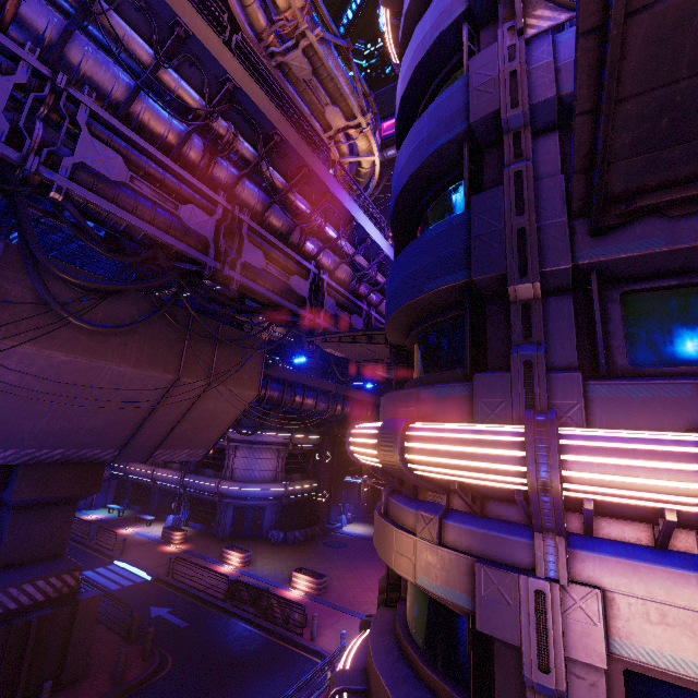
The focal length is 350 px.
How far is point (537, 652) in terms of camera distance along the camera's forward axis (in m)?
3.91

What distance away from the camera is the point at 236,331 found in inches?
630

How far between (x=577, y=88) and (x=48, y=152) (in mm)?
10196

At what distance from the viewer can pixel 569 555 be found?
4164mm

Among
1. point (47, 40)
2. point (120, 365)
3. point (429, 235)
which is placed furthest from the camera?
point (120, 365)

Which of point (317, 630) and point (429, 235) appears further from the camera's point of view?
point (317, 630)

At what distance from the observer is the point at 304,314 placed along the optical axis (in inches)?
584

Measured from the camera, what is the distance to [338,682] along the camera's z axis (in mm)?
6414

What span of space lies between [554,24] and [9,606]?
68.3 ft

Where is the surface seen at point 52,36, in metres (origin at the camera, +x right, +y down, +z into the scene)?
(-6.66, -7.03, 7.86)

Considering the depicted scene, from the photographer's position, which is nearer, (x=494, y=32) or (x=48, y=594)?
(x=494, y=32)

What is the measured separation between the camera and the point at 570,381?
4.50m

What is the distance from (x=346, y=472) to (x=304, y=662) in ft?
84.7

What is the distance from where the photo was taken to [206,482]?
31016 millimetres

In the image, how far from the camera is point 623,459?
3.48m

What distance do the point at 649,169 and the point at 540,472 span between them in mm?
3890

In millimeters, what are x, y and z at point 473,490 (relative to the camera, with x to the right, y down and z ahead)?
(1735, 1962, 4848)

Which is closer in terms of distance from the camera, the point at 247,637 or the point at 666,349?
the point at 666,349

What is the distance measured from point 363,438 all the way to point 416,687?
3.81m

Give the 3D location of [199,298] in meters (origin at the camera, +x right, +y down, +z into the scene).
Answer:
(-4.86, -1.64, 11.30)

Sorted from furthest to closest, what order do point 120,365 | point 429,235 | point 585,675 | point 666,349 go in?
point 120,365
point 429,235
point 666,349
point 585,675

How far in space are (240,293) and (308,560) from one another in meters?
22.1

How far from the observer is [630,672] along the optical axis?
13.7 ft
